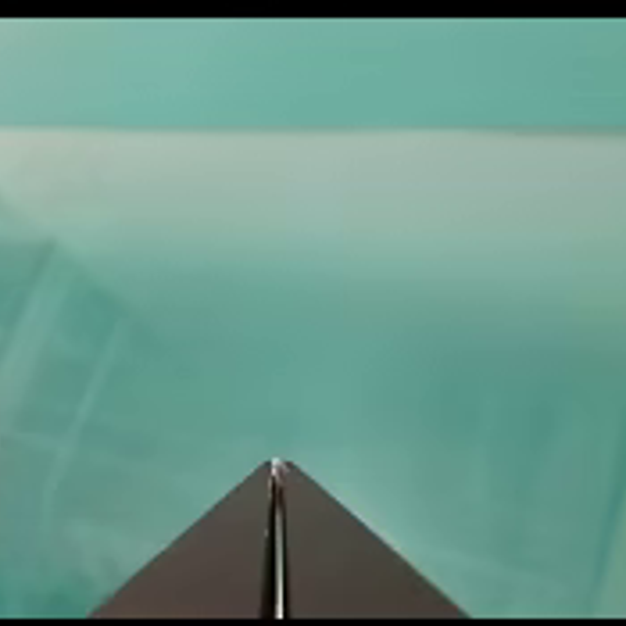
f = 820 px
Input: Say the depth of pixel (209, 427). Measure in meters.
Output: Maybe 0.576 meters.
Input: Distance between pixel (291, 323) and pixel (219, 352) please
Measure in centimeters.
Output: Around 5.8 centimeters, point to point.
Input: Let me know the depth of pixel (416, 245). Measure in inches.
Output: About 23.2 inches from the camera.
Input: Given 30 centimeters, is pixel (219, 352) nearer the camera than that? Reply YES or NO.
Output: NO
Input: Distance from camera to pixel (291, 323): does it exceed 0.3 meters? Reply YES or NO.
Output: YES
